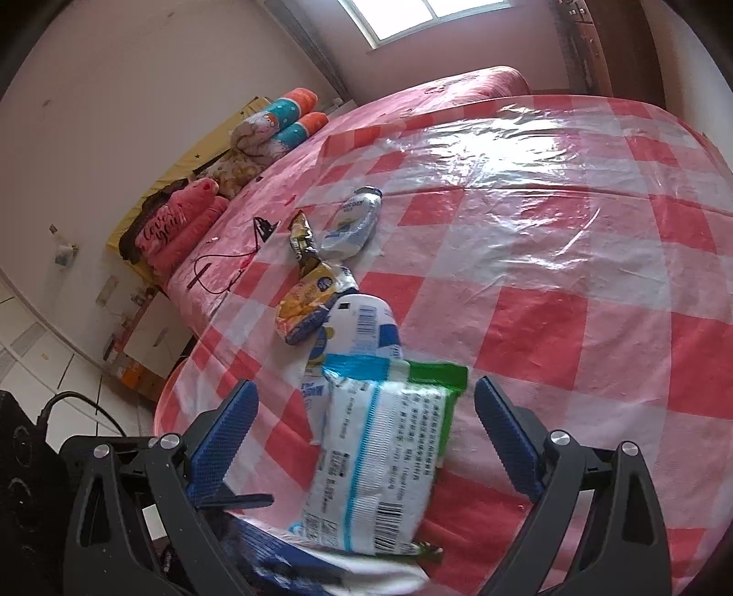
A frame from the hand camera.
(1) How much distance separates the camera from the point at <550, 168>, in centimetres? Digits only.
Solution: 19.5
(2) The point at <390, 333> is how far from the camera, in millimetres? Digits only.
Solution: 162
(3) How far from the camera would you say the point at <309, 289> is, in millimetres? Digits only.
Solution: 245
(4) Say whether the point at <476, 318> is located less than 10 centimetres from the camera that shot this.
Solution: No
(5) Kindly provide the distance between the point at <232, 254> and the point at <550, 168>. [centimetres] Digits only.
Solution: 92.9
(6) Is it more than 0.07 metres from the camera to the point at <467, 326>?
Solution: Yes
